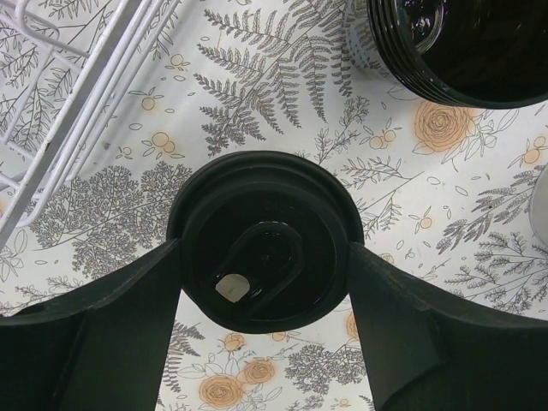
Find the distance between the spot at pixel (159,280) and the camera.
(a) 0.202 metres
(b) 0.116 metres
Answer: b
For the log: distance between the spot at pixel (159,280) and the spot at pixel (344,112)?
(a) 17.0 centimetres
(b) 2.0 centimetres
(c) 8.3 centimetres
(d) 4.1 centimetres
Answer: a
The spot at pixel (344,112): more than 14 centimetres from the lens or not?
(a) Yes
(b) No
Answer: a
